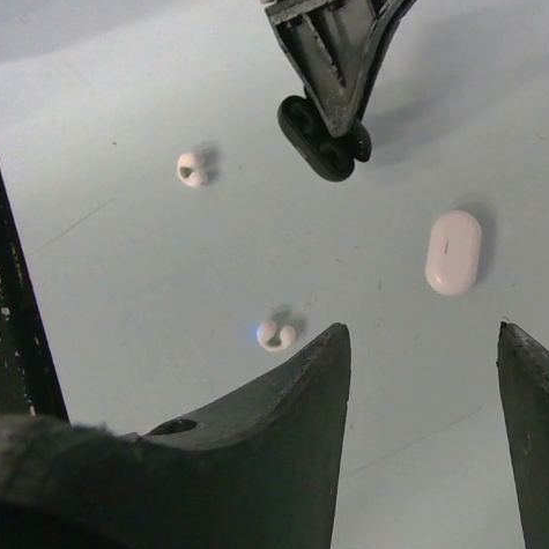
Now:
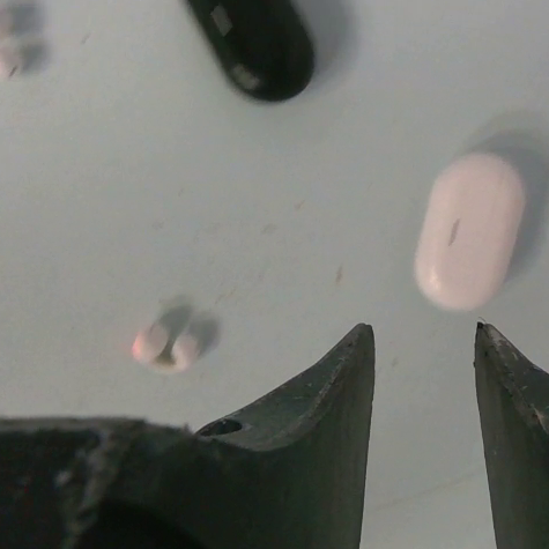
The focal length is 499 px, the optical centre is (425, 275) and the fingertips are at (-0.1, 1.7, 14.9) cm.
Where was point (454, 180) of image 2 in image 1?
[444, 222]
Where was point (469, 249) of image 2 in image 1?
[456, 259]
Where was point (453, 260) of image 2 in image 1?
[447, 265]
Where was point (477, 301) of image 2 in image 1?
[464, 289]
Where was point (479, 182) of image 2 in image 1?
[457, 222]
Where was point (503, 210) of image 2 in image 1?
[471, 238]
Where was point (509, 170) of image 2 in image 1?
[473, 218]
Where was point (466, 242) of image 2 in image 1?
[453, 254]
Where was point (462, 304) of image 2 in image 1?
[456, 292]
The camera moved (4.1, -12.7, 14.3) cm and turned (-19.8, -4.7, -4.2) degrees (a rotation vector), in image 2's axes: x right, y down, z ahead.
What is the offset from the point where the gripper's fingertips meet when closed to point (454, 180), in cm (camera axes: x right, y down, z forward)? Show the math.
Match in image 1: (444, 222)
Lens distortion: small
With the camera's turn undone = (444, 222) rotated by (19.8, 4.7, 4.2) degrees = (501, 35)
Disparity in y = 35 − 180 = -145 px
Pixels from centre = 35 − 275 = -240 px
Depth = (focal length × move down − pixels from centre × move ahead) ÷ disparity = (499 × (-12.7) − (-240) × 14.3) ÷ (-145) = (-6337.3 − (-3432)) ÷ (-145) = -2905.3 ÷ (-145) = 20.0 cm
Right of the camera = (x − centre x) × depth ÷ focal length = (454 − 425) × 20.0 ÷ 499 = 1.2 cm
Down from the camera = (y − centre y) × depth ÷ focal length = (180 − 275) × 20.0 ÷ 499 = -3.8 cm
Offset = (right, down, depth) − fingertips = (1.2, -3.8, 20.0) − (-0.1, 1.7, 14.9) = (1.3, -5.5, 5.1) cm
Would closing now pinch that exact spot? no
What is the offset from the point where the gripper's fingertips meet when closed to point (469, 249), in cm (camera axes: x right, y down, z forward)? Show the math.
Match in image 1: (456, 259)
Lens distortion: small
With the camera's turn undone = (456, 259) rotated by (19.8, 4.7, 4.2) degrees = (510, 80)
Disparity in y = 80 − 249 = -169 px
Pixels from centre = 80 − 275 = -195 px
Depth = (focal length × move down − pixels from centre × move ahead) ÷ disparity = (499 × (-12.7) − (-195) × 14.3) ÷ (-169) = (-6337.3 − (-2788.5)) ÷ (-169) = -3548.8 ÷ (-169) = 21.0 cm
Right of the camera = (x − centre x) × depth ÷ focal length = (469 − 425) × 21.0 ÷ 499 = 1.9 cm
Down from the camera = (y − centre y) × depth ÷ focal length = (249 − 275) × 21.0 ÷ 499 = -1.1 cm
Offset = (right, down, depth) − fingertips = (1.9, -1.1, 21.0) − (-0.1, 1.7, 14.9) = (2.0, -2.8, 6.1) cm
Would closing now pinch that exact spot? no
